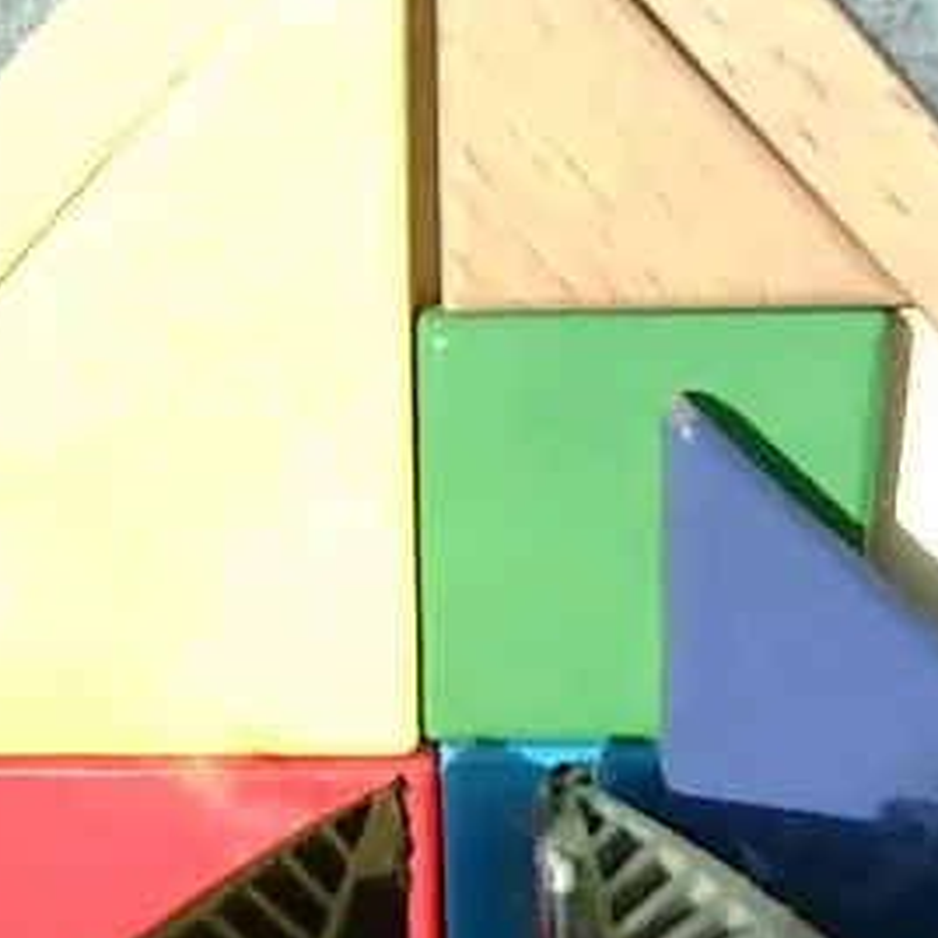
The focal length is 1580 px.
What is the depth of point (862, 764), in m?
0.130
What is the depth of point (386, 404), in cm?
12.1
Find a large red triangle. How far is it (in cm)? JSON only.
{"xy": [15, 866], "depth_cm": 13.7}
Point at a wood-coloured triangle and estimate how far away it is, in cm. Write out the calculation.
Position in the image: (593, 134)
Edges: (442, 252), (669, 44)
Size in pixels = sqrt((669 - 442)^2 + (252 - 44)^2) = 308 px
Physical size: about 2.2 cm
Distance = focal length * physical size / size in pixels = 1580 * 2.2 / 308 = 11.3 cm
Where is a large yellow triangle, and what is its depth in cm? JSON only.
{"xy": [85, 481], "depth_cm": 12.4}
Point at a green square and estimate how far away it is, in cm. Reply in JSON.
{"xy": [540, 533], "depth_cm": 12.4}
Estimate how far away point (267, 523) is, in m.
0.125
